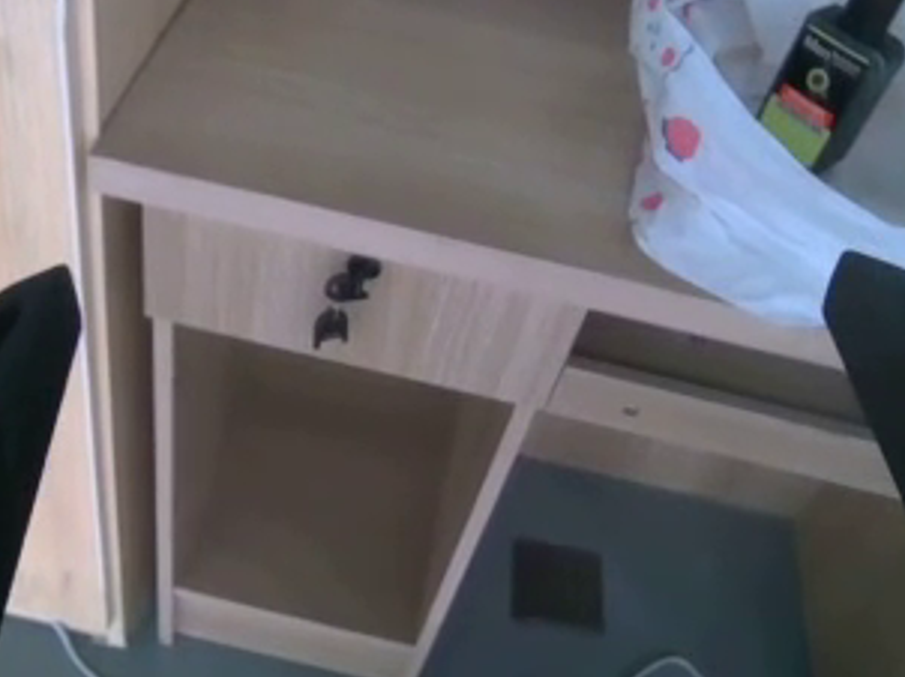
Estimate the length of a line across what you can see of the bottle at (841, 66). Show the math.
Real size ≈ 5.7 cm
Edge pixels: (797, 39), (881, 91)
Apparent size = √((881 − 797)² + (91 − 39)²) = 99 px
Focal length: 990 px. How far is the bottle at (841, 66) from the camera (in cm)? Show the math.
Depth = focal length × real size / apparent size = 990 × 5.7 / 99 = 57.0 cm
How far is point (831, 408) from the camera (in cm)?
60.0
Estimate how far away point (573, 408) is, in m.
0.621
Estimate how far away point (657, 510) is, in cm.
113.7
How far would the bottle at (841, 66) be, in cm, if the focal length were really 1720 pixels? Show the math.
Depth = focal length × real size / apparent size = 1720 × 5.7 / 99 = 99.0 cm
